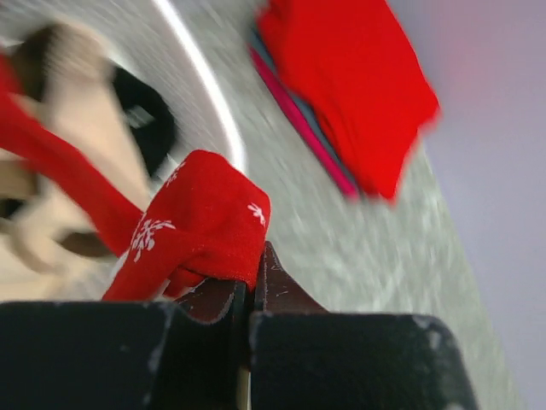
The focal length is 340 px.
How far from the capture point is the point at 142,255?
4.29 inches

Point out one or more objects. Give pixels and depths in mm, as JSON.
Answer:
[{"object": "brown-and-cream sock", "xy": [77, 128], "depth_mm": 223}, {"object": "black sock", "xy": [145, 120], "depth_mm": 282}]

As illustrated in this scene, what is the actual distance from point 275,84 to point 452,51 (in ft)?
0.94

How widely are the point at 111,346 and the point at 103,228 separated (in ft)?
0.69

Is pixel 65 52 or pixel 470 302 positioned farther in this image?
pixel 470 302

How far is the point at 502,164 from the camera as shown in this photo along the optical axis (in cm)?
52.7

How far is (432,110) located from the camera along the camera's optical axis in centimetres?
51.3

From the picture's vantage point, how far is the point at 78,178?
0.21m

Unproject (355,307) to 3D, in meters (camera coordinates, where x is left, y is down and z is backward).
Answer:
(-0.122, 0.146, -0.485)

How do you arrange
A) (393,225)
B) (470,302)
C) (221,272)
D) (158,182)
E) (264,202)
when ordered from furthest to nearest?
(470,302), (393,225), (158,182), (264,202), (221,272)

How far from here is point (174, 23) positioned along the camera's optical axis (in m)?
0.25

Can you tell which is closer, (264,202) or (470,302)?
(264,202)

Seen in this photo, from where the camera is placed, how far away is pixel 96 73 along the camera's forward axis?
0.23m

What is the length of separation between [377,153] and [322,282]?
190 millimetres

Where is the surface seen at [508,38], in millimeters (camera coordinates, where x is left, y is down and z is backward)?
(-311, -221, -433)

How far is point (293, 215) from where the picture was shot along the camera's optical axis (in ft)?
1.40

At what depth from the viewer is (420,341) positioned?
3.1 cm

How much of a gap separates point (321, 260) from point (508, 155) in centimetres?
34.3
